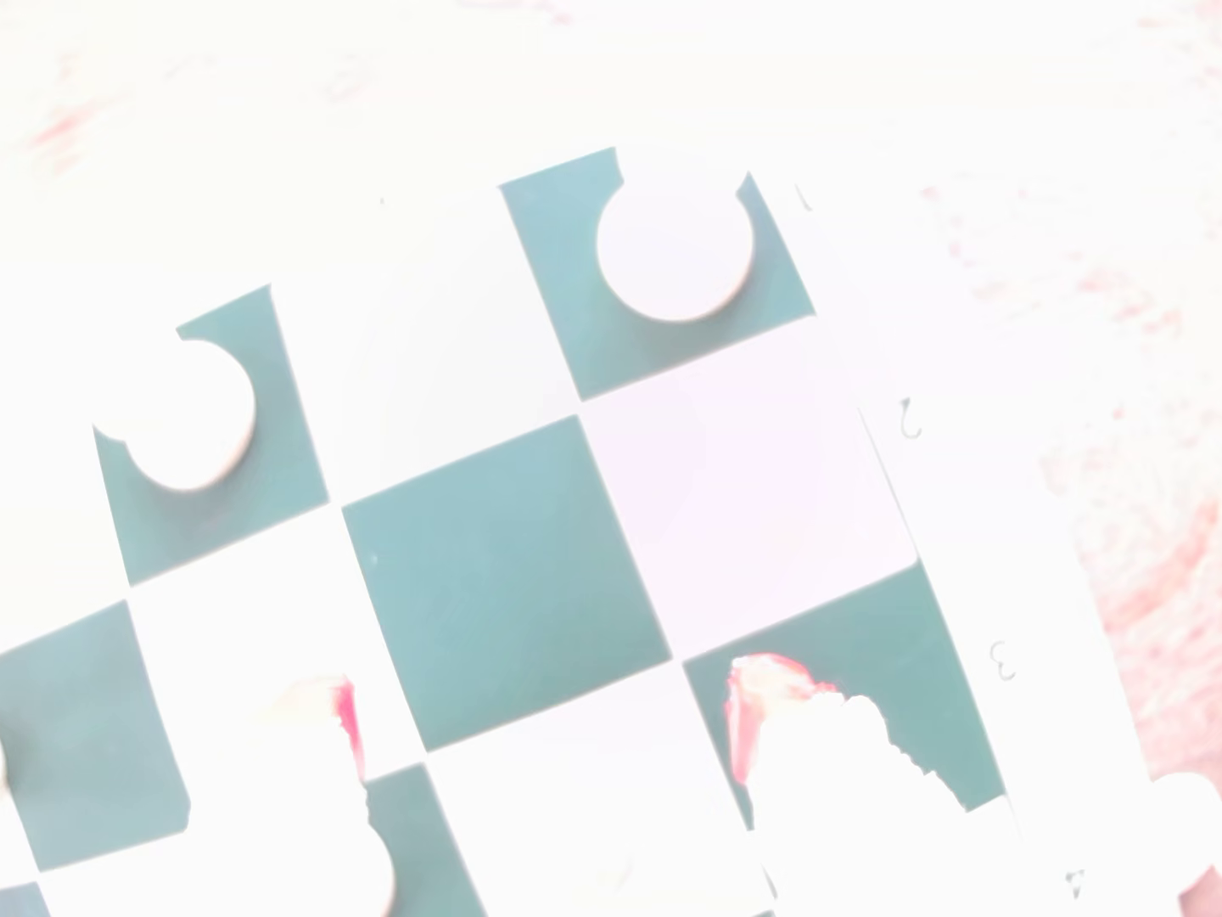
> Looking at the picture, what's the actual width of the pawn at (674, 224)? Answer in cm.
Around 2.2 centimetres.
